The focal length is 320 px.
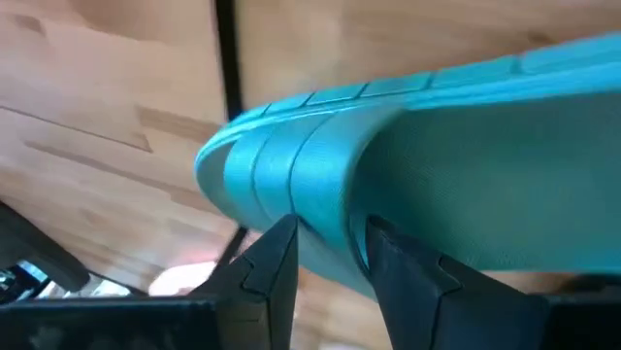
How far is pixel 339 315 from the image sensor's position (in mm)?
327

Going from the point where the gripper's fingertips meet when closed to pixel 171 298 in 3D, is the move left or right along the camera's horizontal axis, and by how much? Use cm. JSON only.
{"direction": "left", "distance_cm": 2.7}

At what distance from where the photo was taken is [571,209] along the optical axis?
12.6cm

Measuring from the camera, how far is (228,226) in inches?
10.67

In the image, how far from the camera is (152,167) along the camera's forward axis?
0.243 meters

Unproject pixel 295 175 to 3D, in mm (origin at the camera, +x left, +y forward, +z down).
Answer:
(5, 112, 0)

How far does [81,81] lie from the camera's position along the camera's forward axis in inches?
7.83

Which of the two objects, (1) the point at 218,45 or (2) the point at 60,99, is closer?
(1) the point at 218,45

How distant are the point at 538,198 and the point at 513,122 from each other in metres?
0.036

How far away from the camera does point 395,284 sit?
0.079 m

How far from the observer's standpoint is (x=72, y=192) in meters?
0.320

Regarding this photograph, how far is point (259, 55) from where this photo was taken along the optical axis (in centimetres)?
14.9

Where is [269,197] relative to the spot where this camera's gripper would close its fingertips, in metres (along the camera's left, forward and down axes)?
(0.026, 0.014, -0.010)

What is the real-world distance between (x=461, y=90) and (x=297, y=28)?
7.1 cm

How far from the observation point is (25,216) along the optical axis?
0.416 metres

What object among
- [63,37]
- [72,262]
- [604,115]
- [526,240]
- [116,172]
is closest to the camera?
[604,115]

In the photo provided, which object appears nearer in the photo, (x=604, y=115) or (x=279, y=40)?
(x=604, y=115)

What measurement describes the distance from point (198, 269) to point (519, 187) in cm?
32.7

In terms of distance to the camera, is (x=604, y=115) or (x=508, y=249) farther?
(x=508, y=249)

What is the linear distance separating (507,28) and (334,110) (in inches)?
2.66

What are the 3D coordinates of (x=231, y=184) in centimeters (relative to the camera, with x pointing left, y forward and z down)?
(3.4, 13.9, 0.4)

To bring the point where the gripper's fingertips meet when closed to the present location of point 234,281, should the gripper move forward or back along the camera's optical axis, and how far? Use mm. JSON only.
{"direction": "back", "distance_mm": 46}

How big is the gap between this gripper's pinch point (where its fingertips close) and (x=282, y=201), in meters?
0.024

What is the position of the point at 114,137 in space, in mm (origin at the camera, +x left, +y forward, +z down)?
(144, 231, -28)

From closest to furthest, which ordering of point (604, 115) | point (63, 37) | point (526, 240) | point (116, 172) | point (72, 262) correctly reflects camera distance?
1. point (604, 115)
2. point (526, 240)
3. point (63, 37)
4. point (116, 172)
5. point (72, 262)

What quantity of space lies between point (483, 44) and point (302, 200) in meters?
0.089
